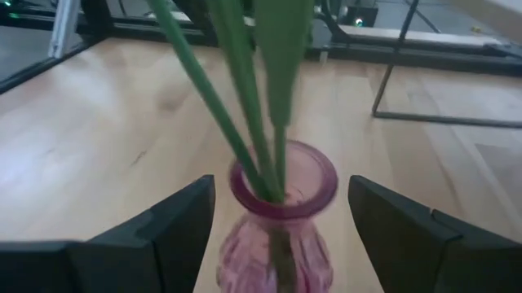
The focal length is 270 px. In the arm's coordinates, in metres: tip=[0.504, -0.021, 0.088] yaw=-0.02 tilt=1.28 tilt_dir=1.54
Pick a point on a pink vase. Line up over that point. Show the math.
Pink vase: pixel (298, 208)
Spot straight below the gripper: (285, 189)
Offset right in the picture ≈ 0.002 m
Offset up in the picture ≈ -0.018 m
Picture right, in the arm's axes = (cos(yaw), sin(yaw)) = (cos(-0.02), sin(-0.02)) = (1.000, -0.020)
Picture up, in the arm's axes = (-sin(yaw), cos(yaw)) = (0.020, 1.000)
Move = offset right × picture right + offset up × picture up = 0.002 × (1.000, -0.020) + (-0.018) × (0.020, 1.000) = (0.002, -0.018) m
Target = tip + move = (0.504, -0.021) + (0.002, -0.018) = (0.506, -0.039) m
Distance to move = √(0.002² + (-0.018)²) = 0.018 m
Lined up to begin with (within 0.02 m)? 0.018 < 0.02, so yes
